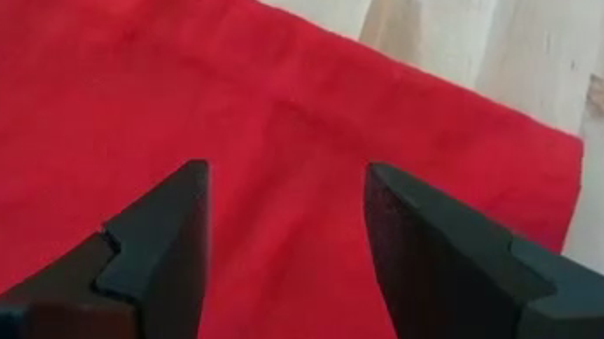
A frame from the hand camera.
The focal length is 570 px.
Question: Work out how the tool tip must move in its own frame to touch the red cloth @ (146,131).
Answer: You'd move 4.0 cm to the left, 2.0 cm down and 6.9 cm forward.

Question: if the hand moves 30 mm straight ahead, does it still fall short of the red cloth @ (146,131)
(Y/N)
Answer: Y.

